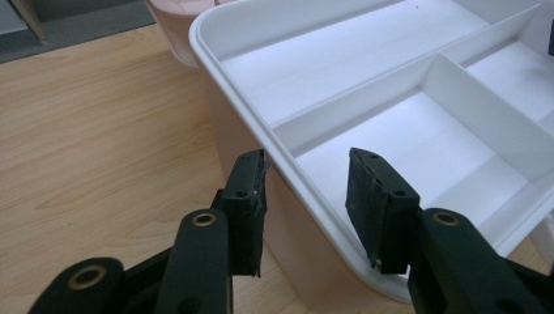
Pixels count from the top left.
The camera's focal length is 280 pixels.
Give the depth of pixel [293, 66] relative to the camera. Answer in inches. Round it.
About 6 inches.
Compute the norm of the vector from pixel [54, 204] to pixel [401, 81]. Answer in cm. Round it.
roughly 26 centimetres
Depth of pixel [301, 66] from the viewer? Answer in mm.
Maybe 165 millimetres.
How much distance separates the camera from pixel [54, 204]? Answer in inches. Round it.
Somewhere near 8 inches.
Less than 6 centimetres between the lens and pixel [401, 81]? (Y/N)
N.
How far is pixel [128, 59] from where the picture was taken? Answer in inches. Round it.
12 inches.
